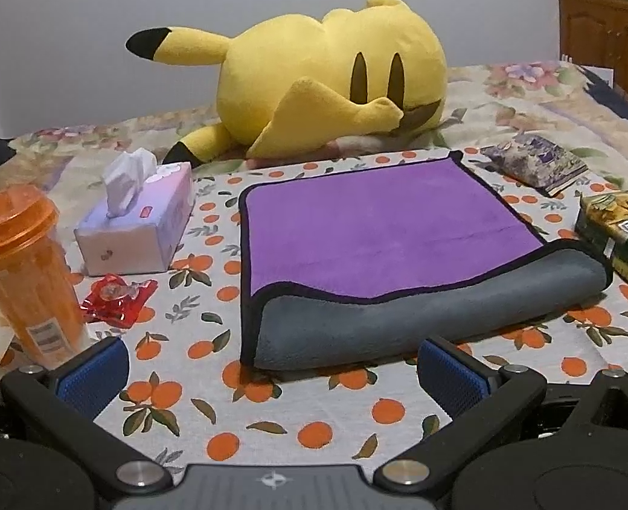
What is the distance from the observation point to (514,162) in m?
0.534

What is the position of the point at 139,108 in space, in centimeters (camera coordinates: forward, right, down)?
(166.9, -70.6, -59.9)

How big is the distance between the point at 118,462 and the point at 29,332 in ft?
0.964

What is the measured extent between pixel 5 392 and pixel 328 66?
66.5 cm

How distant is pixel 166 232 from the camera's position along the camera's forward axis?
0.430 m

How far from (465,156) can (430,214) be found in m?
0.200

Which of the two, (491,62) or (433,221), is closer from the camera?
(433,221)

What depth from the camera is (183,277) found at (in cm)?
41.4

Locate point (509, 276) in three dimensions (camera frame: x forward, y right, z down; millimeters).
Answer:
(347, 162, 18)

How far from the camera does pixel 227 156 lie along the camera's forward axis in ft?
2.433

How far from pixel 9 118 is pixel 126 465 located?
210.1 cm

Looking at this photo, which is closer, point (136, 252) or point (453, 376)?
point (453, 376)

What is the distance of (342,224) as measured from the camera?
18.58 inches

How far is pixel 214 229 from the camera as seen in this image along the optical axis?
0.494 m

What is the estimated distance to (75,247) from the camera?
472 mm

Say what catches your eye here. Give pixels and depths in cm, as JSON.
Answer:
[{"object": "orange-print cloth", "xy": [272, 399], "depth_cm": 28.9}, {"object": "purple-grey microfibre towel", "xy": [381, 254], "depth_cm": 41.9}]

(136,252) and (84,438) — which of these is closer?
(84,438)

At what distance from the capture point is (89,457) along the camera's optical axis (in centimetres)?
6.1
